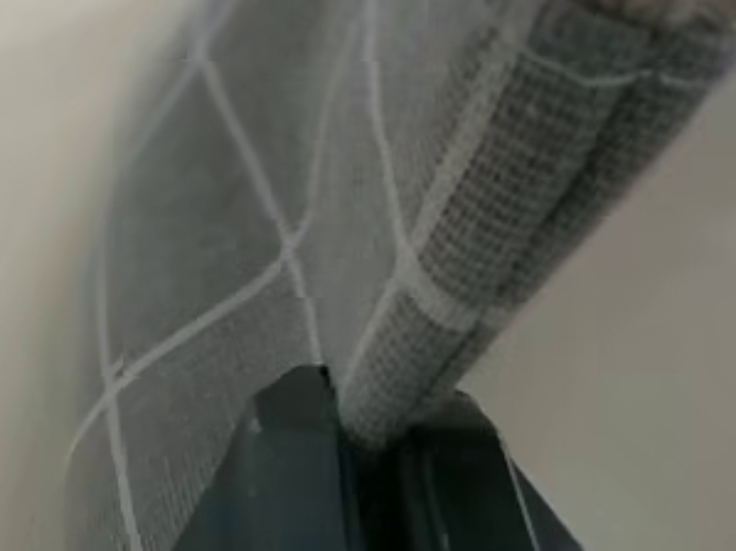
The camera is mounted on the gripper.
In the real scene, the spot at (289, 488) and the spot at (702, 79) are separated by 3.7 centimetres, point to point.
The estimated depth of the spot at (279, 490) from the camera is 6.6 centimetres.
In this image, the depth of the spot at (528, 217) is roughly 6.6 centimetres.
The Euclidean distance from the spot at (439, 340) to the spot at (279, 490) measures 1.6 centimetres.
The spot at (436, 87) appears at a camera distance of 6.7 centimetres.
